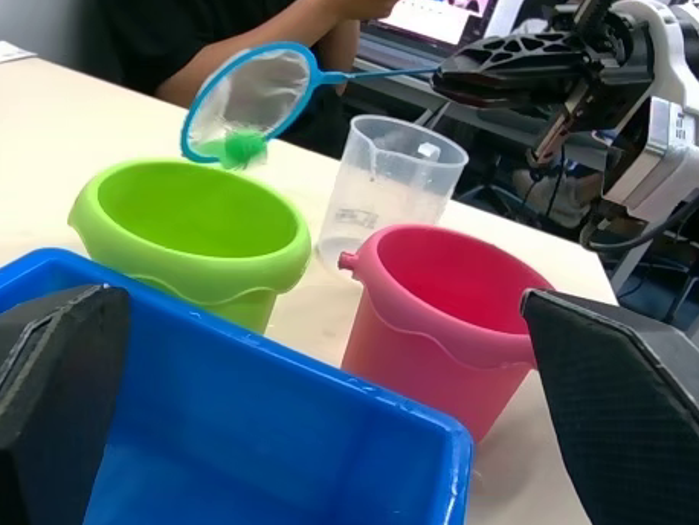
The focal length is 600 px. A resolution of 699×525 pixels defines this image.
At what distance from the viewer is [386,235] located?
0.340m

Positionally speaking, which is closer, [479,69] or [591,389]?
[591,389]

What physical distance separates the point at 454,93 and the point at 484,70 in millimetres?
24

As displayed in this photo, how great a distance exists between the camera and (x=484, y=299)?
391mm

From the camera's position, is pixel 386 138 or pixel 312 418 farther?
pixel 386 138

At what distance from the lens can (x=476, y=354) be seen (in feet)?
0.942

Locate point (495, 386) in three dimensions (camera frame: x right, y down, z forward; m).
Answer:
(0.071, 0.061, 0.301)

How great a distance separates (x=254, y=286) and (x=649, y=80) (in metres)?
0.217

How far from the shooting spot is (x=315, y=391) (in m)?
0.251

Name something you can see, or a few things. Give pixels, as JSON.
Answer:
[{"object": "clear measuring cup", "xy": [389, 193]}]

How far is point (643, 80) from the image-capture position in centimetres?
30.4

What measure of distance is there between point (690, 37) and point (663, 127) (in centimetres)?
8.4

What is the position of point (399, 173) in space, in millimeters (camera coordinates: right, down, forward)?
(35, -66, 455)

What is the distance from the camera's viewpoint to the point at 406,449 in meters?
0.244

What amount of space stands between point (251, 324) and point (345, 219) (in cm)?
21.7

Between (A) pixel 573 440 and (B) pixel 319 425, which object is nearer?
(A) pixel 573 440

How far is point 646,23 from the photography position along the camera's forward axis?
1.035ft

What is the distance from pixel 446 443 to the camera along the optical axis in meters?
0.235
